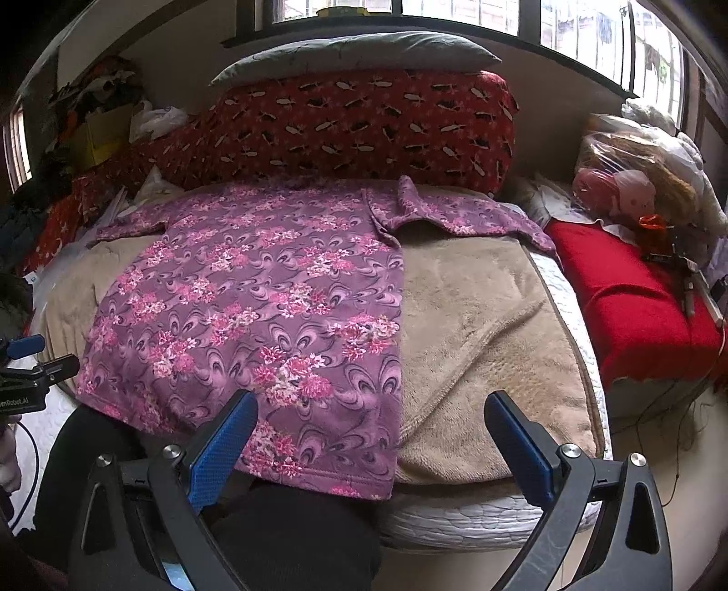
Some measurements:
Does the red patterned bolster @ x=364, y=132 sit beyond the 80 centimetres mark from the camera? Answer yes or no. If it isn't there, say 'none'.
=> No.
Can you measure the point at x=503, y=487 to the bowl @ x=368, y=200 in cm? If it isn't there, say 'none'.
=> none
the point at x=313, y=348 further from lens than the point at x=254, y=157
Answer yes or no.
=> No.
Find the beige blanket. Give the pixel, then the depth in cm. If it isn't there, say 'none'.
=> x=482, y=336, 27.4 centimetres
